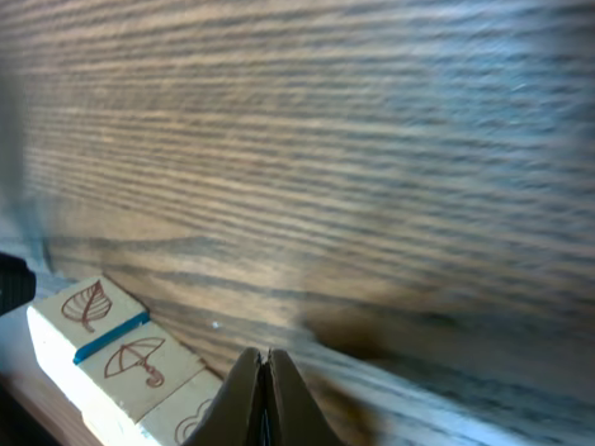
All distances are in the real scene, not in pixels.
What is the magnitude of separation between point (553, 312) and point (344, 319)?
41 mm

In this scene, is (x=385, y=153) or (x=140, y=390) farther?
(x=140, y=390)

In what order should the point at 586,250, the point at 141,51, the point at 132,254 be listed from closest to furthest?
the point at 586,250
the point at 141,51
the point at 132,254

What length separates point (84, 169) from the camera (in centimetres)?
14.1

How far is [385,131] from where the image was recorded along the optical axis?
77 millimetres

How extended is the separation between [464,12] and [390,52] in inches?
0.50

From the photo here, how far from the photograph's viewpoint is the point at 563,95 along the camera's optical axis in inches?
2.42

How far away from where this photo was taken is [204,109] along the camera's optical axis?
0.329 ft

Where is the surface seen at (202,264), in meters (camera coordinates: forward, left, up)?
(0.120, 0.028, -0.012)

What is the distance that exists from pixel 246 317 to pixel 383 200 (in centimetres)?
5.6

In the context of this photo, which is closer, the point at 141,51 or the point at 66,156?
the point at 141,51

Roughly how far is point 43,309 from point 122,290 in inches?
1.07

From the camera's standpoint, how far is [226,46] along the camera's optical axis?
3.56 inches

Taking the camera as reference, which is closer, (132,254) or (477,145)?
(477,145)

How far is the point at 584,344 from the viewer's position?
0.071m

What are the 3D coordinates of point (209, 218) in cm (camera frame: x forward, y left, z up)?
(11.2, 2.4, 0.1)

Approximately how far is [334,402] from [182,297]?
5.8 cm

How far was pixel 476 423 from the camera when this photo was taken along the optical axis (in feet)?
0.286

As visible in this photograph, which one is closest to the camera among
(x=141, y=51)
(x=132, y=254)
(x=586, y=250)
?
(x=586, y=250)

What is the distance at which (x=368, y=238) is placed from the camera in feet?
0.285

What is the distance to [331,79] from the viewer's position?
0.080m

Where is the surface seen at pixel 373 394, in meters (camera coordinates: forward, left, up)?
(0.100, -0.018, -0.041)

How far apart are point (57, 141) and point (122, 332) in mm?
75
